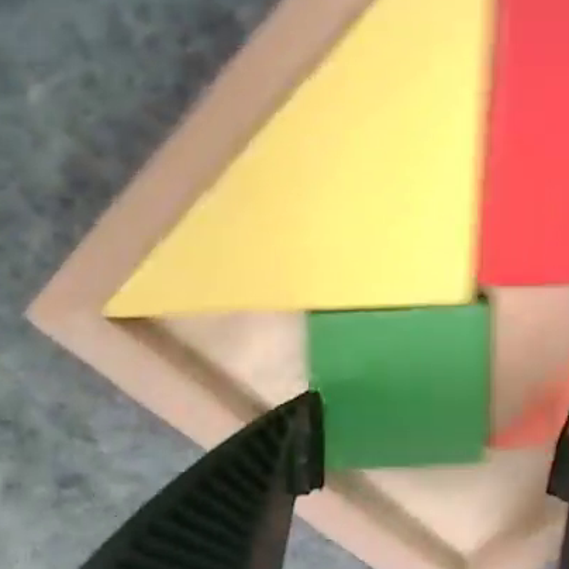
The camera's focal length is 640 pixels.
| the green square measured width | 35 mm. |
| depth of the green square | 132 mm. |
| the yellow triangle depth estimate | 117 mm. |
| Euclidean distance the yellow triangle located at (338, 188) to the green square located at (400, 385) | 43 mm. |
